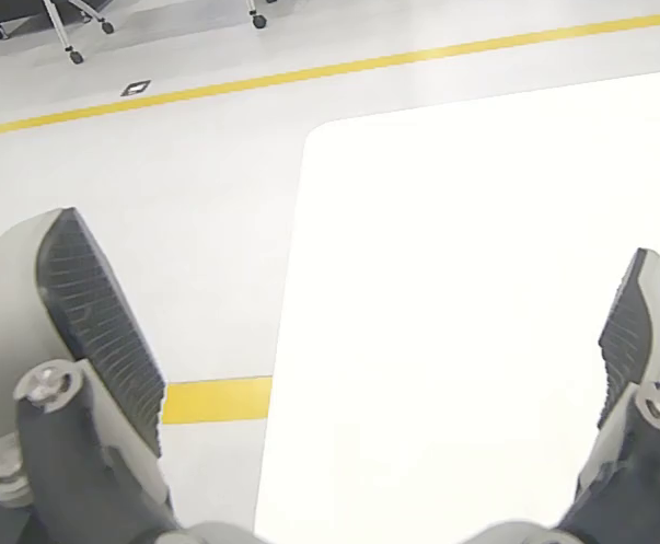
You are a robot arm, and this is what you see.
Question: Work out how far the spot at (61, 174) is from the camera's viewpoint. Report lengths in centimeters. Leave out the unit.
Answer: 202.4

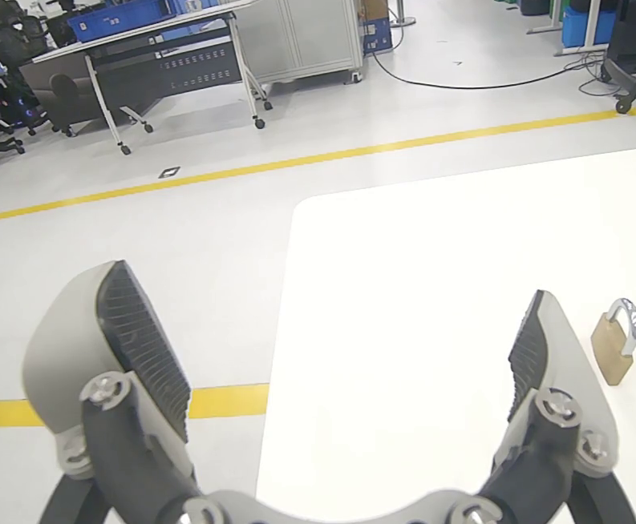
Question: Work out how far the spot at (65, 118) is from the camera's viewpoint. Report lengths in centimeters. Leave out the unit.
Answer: 348.5

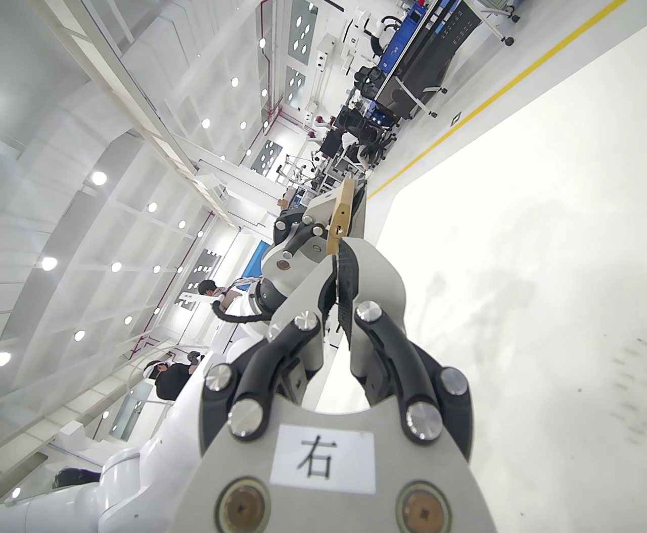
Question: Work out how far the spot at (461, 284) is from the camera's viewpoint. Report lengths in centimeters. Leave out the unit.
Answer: 29.0

